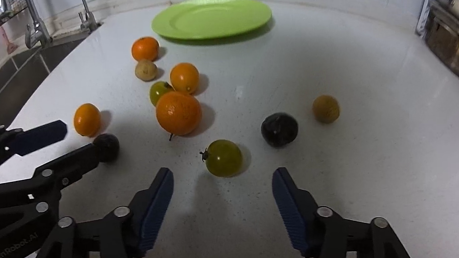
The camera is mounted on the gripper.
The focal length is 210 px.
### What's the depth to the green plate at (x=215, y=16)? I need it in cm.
37 cm

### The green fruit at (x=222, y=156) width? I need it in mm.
27 mm

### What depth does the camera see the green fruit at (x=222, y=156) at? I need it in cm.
14 cm

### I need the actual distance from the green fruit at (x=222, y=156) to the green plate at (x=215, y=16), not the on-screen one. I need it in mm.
314 mm

